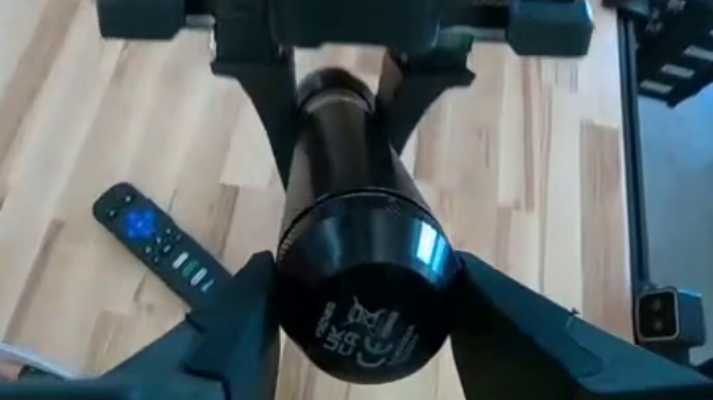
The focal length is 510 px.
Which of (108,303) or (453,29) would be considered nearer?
(453,29)

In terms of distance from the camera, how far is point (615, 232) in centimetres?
53.2

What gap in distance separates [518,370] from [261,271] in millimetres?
46

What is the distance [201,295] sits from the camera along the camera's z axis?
405 mm

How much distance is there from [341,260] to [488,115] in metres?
0.498

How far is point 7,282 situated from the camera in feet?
1.294

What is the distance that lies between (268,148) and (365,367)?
410mm

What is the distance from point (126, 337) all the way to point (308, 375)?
15.0cm

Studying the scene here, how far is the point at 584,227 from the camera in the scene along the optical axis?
52.7cm

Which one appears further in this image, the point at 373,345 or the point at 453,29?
the point at 453,29

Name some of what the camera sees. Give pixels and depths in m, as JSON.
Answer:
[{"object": "black flashlight", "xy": [349, 225], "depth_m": 0.093}, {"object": "remote control", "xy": [163, 241], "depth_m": 0.414}]

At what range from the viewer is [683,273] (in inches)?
54.63

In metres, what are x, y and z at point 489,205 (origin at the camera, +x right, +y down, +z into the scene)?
(0.131, 0.005, 0.515)

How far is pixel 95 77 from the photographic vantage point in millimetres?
476

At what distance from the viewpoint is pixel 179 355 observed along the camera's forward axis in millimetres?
62

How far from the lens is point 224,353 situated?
0.064 m

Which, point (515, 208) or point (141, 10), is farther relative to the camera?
point (515, 208)

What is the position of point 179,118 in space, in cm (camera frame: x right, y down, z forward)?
(-17.1, -7.8, 47.9)
